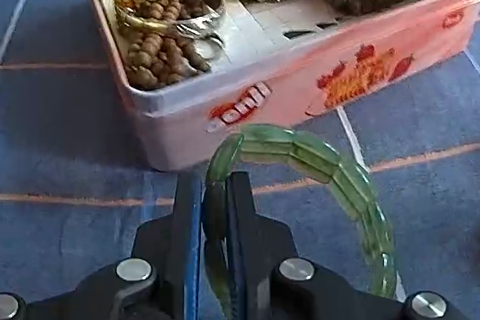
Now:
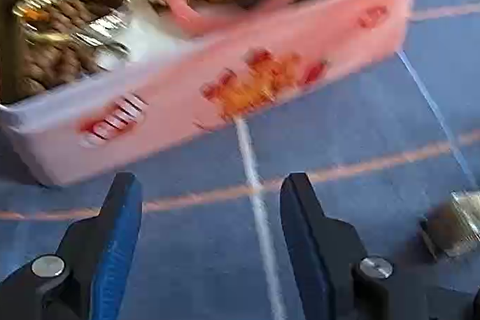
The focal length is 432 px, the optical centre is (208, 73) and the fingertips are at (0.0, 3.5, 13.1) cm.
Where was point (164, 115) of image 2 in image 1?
[282, 102]
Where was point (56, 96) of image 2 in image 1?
[189, 83]
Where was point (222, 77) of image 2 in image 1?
[335, 69]
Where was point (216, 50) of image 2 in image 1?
[332, 45]
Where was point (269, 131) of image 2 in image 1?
[366, 119]
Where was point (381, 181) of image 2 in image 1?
[464, 164]
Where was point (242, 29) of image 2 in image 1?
[349, 27]
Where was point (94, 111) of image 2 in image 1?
[227, 98]
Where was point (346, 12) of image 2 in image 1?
[432, 15]
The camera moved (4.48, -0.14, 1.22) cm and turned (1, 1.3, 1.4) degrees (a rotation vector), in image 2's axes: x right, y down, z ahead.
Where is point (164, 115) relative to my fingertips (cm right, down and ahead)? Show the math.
Match in image 1: (282, 102)
Lens distortion: small
Without the rotation = (282, 102) rotated by (-1, -1.3, -1.4) degrees = (273, 108)
Shift in x = 273 - 164 = 109 px
Pixels from centre = 273 - 208 = 65 px
Depth = (focal length · move right - pixels from centre · move ahead) / shift = (432 · 4.48 - 65 · 1.22) / 109 = (1935.36 - 79.3) / 109 = 1856.06 / 109 = 17.0 cm
Right of the camera = (x - centre x) · depth / focal length = (164 - 208) · 17.0 / 432 = -1.7 cm
Down from the camera = (y - centre y) · depth / focal length = (115 - 73) · 17.0 / 432 = 1.7 cm
Offset = (right, down, depth) - fingertips = (-1.7, 1.7, 17.0) - (0.0, 3.5, 13.1) = (-1.7, -1.8, 3.9) cm
Between the fingers? no
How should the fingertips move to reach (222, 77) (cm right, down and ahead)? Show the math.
Match in image 1: (335, 69)
Lens distortion: small
Without the rotation = (335, 69) rotated by (-1, -1.3, -1.4) degrees = (324, 74)
Shift in x = 324 - 222 = 102 px
Pixels from centre = 324 - 208 = 116 px
Depth = (focal length · move right - pixels from centre · move ahead) / shift = (432 · 4.48 - 116 · 1.22) / 102 = (1935.36 - 141.52) / 102 = 1793.84 / 102 = 17.6 cm
Right of the camera = (x - centre x) · depth / focal length = (222 - 208) · 17.6 / 432 = 0.6 cm
Down from the camera = (y - centre y) · depth / focal length = (77 - 73) · 17.6 / 432 = 0.2 cm
Offset = (right, down, depth) - fingertips = (0.6, 0.2, 17.6) - (0.0, 3.5, 13.1) = (0.6, -3.3, 4.5) cm
Between the fingers? no
